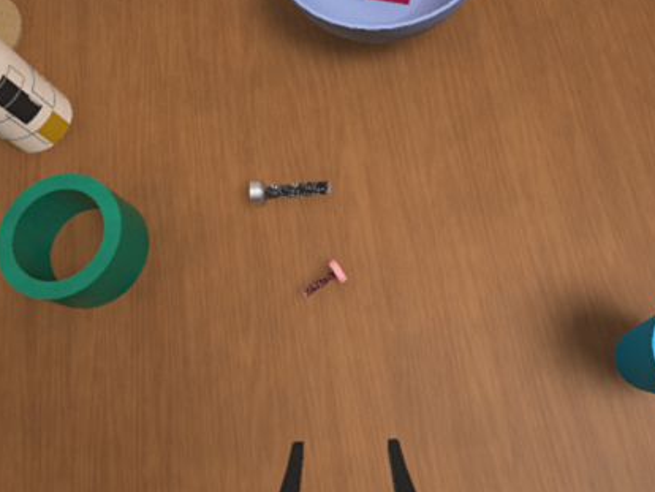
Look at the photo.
- How far into the scene is the point at 632,173, counting from the camera in centimetres? A rough figure will do.
= 42
- Tell me how far into the scene the bolt located at 326,279 sits, measured from the camera. In centimetres, please. A rough figure will do.
= 42
- Which is farther from the spot the photo was taken from, the point at 598,478 or the point at 579,3?
= point at 579,3
- what is distance of the point at 519,277 to the camera
In centimetres, please. A rough figure will do.
= 41
